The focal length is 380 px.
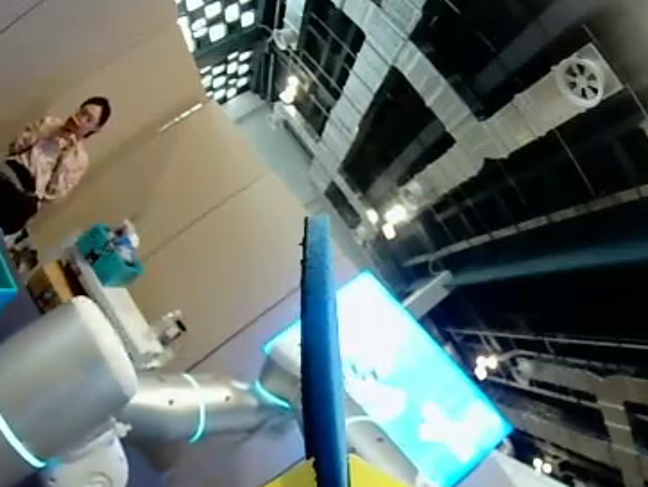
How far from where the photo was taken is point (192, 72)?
2420mm

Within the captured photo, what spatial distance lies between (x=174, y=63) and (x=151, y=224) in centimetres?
112.1

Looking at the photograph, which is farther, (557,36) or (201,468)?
(557,36)

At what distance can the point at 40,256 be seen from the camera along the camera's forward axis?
222.5 centimetres

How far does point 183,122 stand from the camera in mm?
2623

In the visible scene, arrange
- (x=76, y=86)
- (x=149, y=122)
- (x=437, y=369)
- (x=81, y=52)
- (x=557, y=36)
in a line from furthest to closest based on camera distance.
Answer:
1. (x=557, y=36)
2. (x=149, y=122)
3. (x=76, y=86)
4. (x=81, y=52)
5. (x=437, y=369)

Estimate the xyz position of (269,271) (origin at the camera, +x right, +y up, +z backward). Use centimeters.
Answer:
(-33.2, -16.5, -228.9)

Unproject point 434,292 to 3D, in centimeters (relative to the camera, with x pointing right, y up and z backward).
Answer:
(186.7, -80.6, -620.6)

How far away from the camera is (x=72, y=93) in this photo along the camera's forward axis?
1797 millimetres

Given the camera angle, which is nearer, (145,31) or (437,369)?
(437,369)

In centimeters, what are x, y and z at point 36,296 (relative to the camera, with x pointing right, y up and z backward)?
(-144.1, -18.6, -148.6)

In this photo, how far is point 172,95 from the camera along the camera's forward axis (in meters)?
2.443

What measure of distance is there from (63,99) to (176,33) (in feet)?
2.671

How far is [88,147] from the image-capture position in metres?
2.197

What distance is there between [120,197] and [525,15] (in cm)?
393.7

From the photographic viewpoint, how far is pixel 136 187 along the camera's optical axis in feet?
7.976

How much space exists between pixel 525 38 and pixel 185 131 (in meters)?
3.302

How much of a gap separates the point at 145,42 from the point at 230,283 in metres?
1.663

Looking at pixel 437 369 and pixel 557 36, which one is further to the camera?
pixel 557 36

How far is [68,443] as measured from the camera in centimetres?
20.4

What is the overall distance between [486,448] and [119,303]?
185.1 cm

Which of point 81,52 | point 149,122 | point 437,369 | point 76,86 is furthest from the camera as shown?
point 149,122

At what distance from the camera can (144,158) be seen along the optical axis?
2507 millimetres
